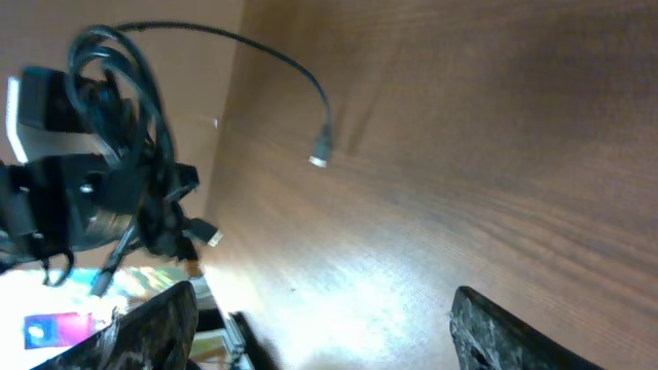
Is it more than 100 centimetres from the camera to point column 318, row 117?
A. No
B. Yes
Answer: A.
For point column 508, row 96 and point column 617, row 237, which is farther from the camera?
A. point column 508, row 96
B. point column 617, row 237
Answer: A.
Can you tell how far point column 21, row 172 is from the camera?
A. 5 centimetres
B. 22 centimetres
C. 10 centimetres
D. 46 centimetres
Answer: B.
I want to know how far point column 604, row 50 is from the camera.
A. 10 centimetres
B. 20 centimetres
Answer: B.
